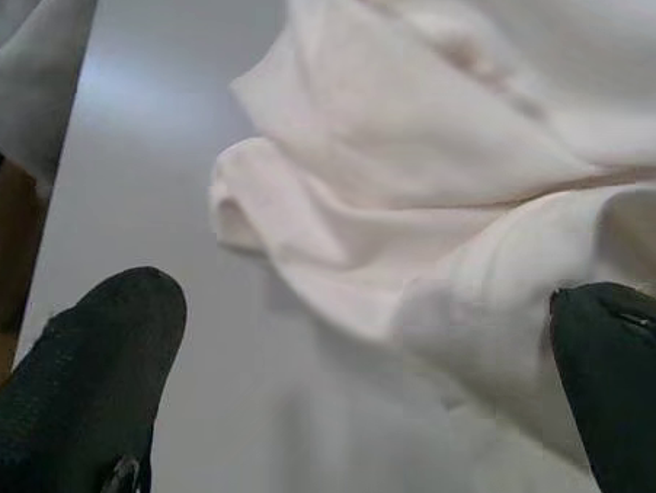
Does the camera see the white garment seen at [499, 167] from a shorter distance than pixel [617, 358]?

nope

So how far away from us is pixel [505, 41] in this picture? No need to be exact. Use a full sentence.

Measured from the camera, pixel [505, 41] is 12 centimeters away.

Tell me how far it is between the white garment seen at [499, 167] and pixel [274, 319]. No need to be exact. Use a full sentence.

Going straight from the white garment seen at [499, 167] to pixel [274, 319] covers 17 centimeters.

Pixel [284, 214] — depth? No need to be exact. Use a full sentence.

The distance from the camera to pixel [284, 214] is 18 centimeters.

